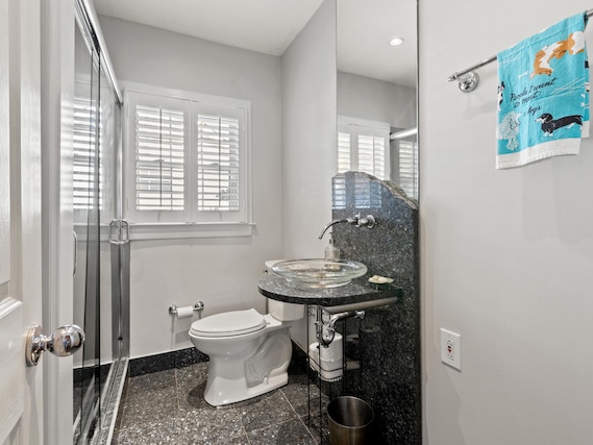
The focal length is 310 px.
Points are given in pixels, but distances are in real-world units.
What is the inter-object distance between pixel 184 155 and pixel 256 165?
22.9 inches

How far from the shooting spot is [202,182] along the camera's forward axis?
96.5 inches

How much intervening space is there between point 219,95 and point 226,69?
0.23 metres

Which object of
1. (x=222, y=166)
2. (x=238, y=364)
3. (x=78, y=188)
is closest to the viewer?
(x=78, y=188)

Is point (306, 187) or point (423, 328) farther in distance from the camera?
point (306, 187)

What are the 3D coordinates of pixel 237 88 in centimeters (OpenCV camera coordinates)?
(-50, -112, 255)

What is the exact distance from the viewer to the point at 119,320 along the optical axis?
6.94ft

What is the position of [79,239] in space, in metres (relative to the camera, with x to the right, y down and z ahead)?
(-0.88, 0.07, 1.24)

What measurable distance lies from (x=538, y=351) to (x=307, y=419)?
4.28 ft

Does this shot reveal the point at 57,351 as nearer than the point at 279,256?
Yes

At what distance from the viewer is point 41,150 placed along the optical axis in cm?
63

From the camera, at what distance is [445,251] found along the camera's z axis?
3.79 ft

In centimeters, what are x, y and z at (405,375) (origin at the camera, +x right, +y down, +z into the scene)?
(46, 64, 128)

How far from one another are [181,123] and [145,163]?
1.37 feet

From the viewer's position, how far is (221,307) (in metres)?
2.49

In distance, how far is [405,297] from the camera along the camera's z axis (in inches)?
50.7

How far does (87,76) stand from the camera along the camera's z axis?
4.62ft

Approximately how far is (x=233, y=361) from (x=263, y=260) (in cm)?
90

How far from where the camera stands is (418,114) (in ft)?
4.14

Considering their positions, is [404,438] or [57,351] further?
[404,438]

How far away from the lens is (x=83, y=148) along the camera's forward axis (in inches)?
50.7

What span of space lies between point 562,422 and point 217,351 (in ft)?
5.31

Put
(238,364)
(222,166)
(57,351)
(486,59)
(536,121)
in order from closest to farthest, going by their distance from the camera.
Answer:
(57,351)
(536,121)
(486,59)
(238,364)
(222,166)
